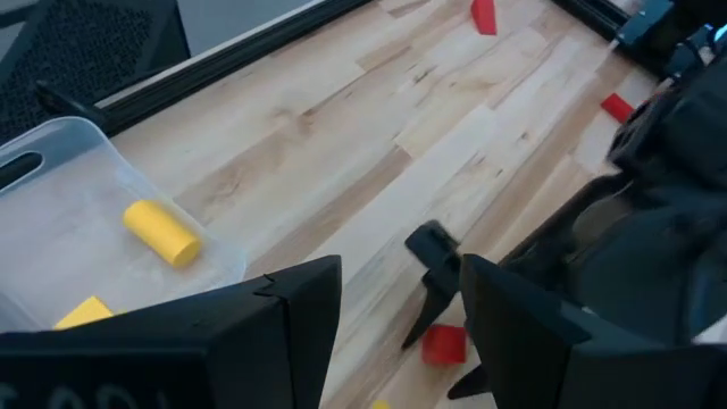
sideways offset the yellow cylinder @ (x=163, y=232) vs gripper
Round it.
The side-to-side move that centers the gripper on the yellow cylinder @ (x=163, y=232) is 7 in to the left.
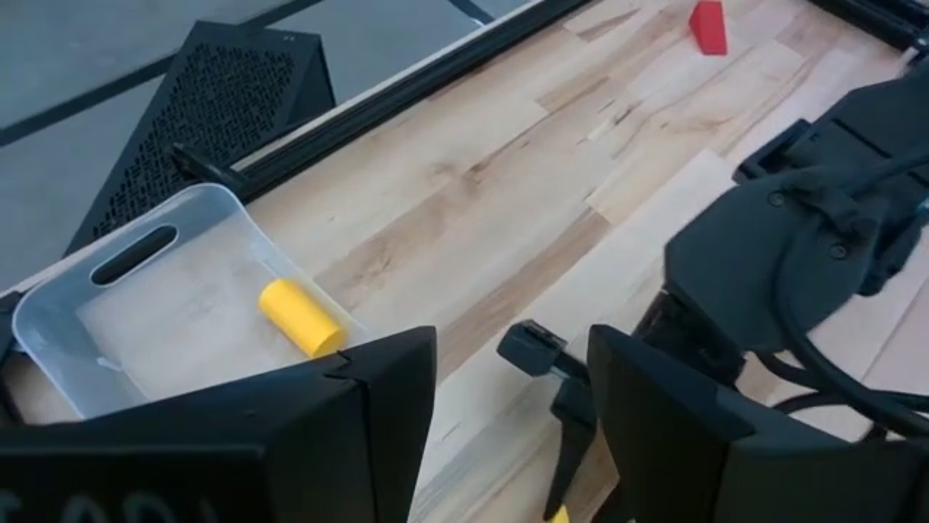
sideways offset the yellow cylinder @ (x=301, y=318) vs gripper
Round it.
The side-to-side move that centers the gripper on the yellow cylinder @ (x=301, y=318) is 5 in to the left.
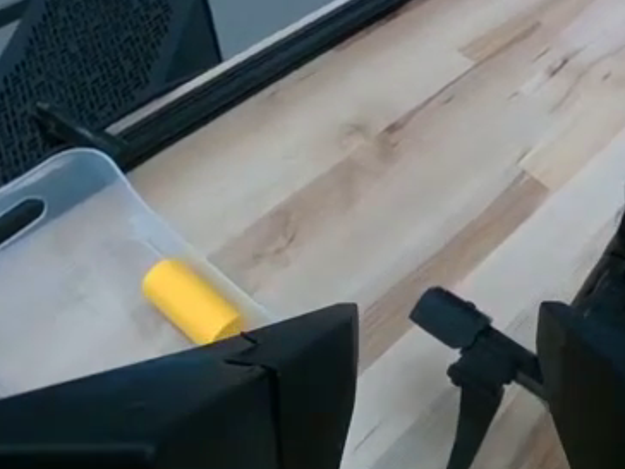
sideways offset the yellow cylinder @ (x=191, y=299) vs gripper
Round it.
The side-to-side move that centers the gripper on the yellow cylinder @ (x=191, y=299) is 5 in to the left.
